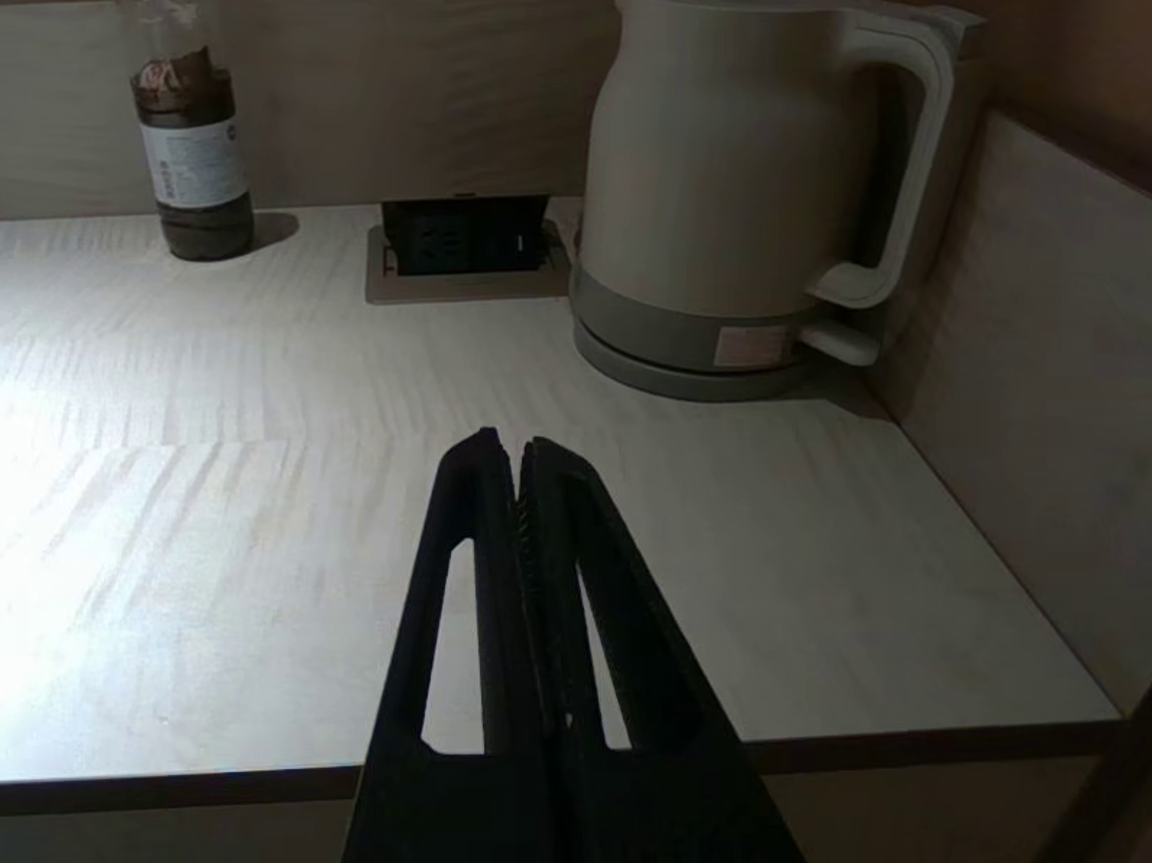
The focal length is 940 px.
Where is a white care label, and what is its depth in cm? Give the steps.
Location: (197, 177)
Opposite edges: (151, 170), (239, 154)
Span in the image = sqrt((239 - 151)^2 + (170 - 154)^2) = 89 px
True span: about 5.9 cm
Distance from the camera = focal length * true span / span in the image = 940 * 5.9 / 89 = 62.3 cm
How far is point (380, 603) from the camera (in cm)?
38.4
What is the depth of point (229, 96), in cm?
60.6
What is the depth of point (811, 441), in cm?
46.5
